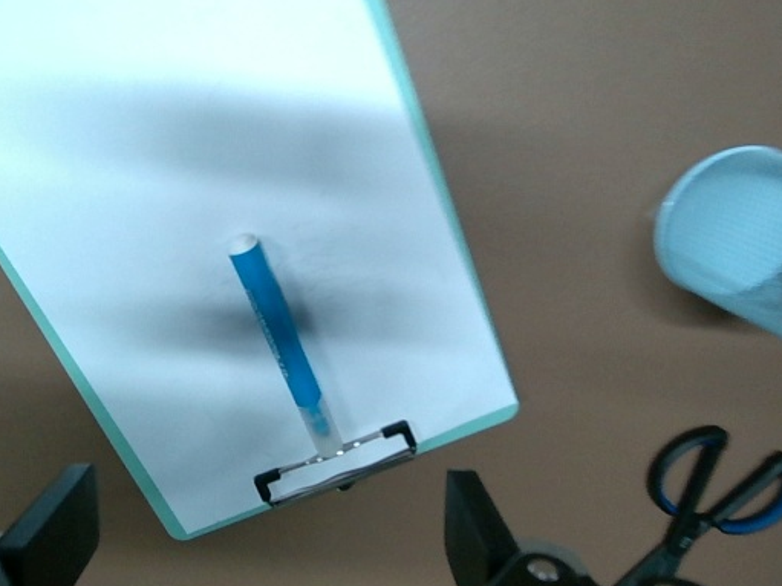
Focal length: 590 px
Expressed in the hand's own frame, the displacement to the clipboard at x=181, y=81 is 0.051 m to the left, 0.133 m up and 0.129 m forward.
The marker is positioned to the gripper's left.
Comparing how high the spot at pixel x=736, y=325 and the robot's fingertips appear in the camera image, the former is higher.
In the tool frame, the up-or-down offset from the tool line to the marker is 0.025 m up.
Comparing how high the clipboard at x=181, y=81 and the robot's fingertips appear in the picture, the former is higher.
